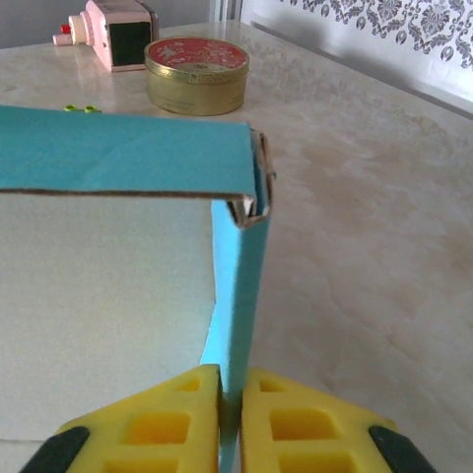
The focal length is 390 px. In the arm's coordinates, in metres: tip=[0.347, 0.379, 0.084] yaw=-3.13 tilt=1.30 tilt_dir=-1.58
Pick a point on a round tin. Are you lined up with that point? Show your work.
Round tin: pixel (197, 73)
Where the gripper would land if lowered straight down: (229, 387)
Offset right in the image ≈ -0.024 m
Offset up in the image ≈ 0.293 m
Image right, in the arm's axes = (cos(yaw), sin(yaw)) = (cos(-3.13), sin(-3.13)) = (-1.000, -0.012)
Image up, in the arm's axes = (-sin(yaw), cos(yaw)) = (0.012, -1.000)
Move = offset right · image right + offset up · image up = -0.024 · (-1.000, -0.012) + 0.293 · (0.012, -1.000) = (0.028, -0.293) m
Goal = tip + move = (0.347, 0.379) + (0.028, -0.293) = (0.375, 0.086) m
Length of the move = √(0.028² + (-0.293)²) = 0.294 m
Lined up (within 0.02 m)? 0.294 ≥ 0.02, so no
